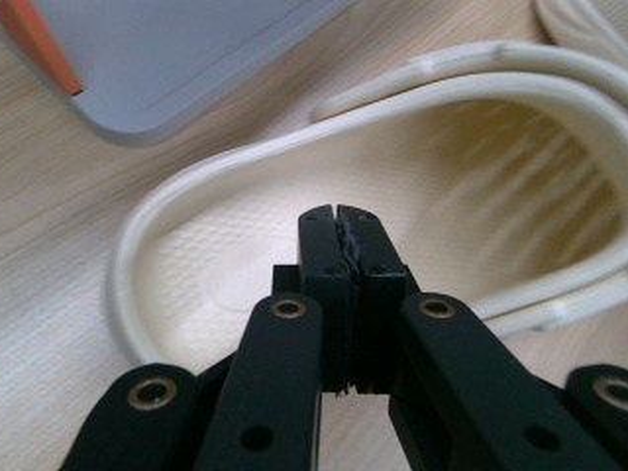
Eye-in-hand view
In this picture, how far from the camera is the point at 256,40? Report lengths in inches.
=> 8.0 inches
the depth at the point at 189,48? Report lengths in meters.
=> 0.190 meters
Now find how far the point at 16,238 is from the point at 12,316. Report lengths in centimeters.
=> 2.9 centimeters
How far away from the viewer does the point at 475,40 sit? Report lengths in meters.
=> 0.261 meters
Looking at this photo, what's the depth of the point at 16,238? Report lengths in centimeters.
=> 15.3 centimeters
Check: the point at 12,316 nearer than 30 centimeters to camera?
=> Yes
